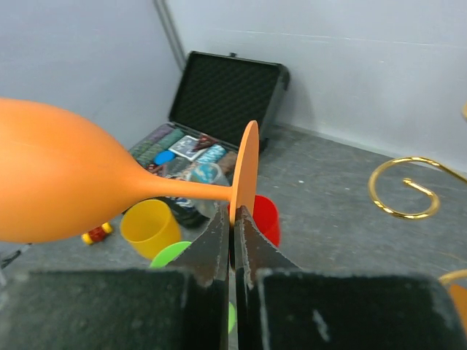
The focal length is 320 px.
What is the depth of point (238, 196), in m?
0.13
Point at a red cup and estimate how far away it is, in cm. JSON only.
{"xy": [264, 213], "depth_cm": 47.7}
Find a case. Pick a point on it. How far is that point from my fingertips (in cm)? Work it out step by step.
Where the fingertips would meet: at (232, 211), depth ~ 15.0 cm
Case: at (232, 87), depth ~ 77.9 cm
Forward = object depth - fingertip depth = 77.9 - 15.0 = 62.9 cm
Right of the fingertips ~ -0.8 cm
Down from the fingertips ~ -23.5 cm
Total distance = sqrt(forward**2 + right**2 + down**2) = sqrt(62.9**2 + (-0.8)**2 + (-23.5)**2) = 67.2 cm
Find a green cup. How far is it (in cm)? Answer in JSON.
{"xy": [161, 257], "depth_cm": 43.8}
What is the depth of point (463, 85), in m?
0.53
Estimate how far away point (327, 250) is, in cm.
56.1
